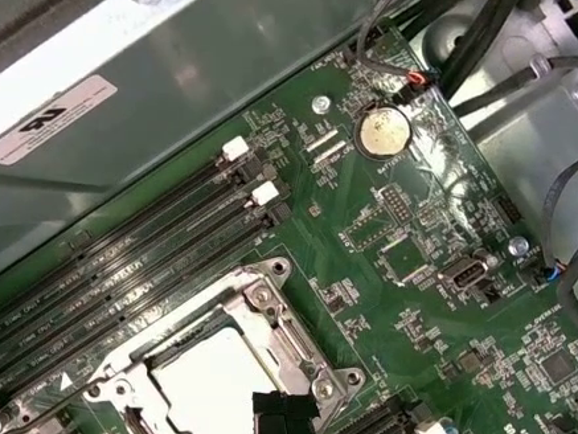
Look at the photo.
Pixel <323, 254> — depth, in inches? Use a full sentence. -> The camera sees pixel <323, 254> at a depth of 8.7 in.
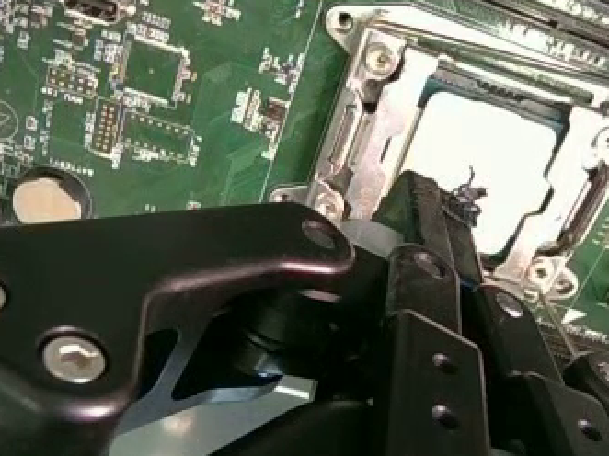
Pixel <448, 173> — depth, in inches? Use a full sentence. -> The camera sees pixel <448, 173> at a depth of 8.1 in.
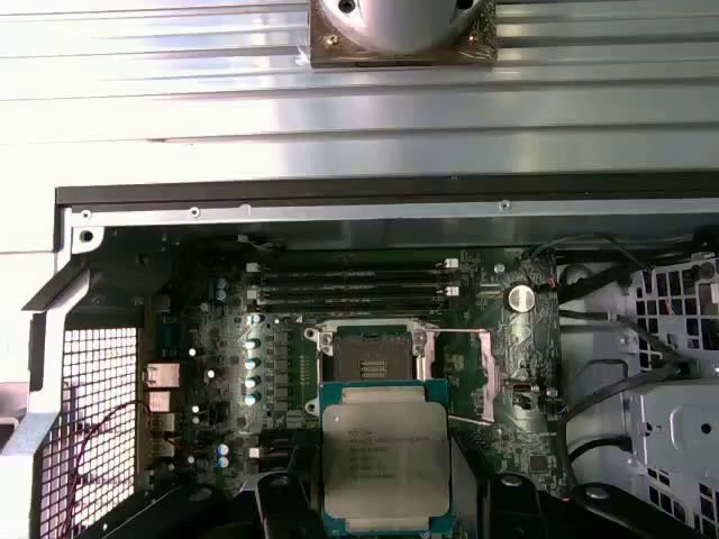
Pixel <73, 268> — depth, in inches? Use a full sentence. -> The camera sees pixel <73, 268> at a depth of 8.1 in.
